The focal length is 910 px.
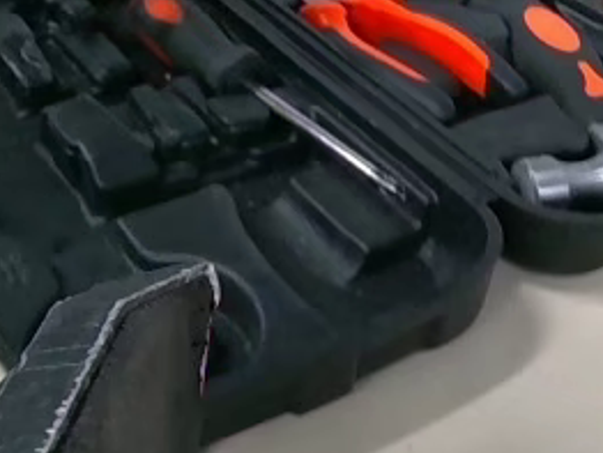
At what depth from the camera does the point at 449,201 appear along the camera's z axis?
281 millimetres

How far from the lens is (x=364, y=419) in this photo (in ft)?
0.784

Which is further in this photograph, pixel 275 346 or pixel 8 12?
pixel 8 12

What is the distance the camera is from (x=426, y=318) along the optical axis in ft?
0.793

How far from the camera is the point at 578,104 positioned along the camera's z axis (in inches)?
12.82

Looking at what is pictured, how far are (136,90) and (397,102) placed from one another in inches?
3.63

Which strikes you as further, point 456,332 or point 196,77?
point 196,77

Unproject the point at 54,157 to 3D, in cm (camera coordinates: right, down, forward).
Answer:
(-7.9, -2.3, 31.2)

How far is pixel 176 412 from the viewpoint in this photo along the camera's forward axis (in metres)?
0.088

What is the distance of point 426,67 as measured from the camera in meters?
0.352

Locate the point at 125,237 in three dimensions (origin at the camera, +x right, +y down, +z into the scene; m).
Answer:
(-0.050, 0.003, 0.274)

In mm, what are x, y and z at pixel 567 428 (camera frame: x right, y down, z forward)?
(72, 54, 236)

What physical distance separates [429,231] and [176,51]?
0.133 meters

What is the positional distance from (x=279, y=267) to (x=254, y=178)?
5.5cm

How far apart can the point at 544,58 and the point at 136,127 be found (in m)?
0.154

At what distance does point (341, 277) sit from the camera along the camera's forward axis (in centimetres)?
27.3

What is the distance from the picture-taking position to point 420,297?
0.857ft

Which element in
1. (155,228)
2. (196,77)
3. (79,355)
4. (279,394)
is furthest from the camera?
(196,77)

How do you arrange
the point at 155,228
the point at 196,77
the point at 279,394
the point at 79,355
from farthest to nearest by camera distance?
the point at 196,77 > the point at 155,228 > the point at 279,394 > the point at 79,355

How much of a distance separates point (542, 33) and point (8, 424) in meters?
0.329

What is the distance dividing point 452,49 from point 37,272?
0.586 ft

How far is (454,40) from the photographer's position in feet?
1.153
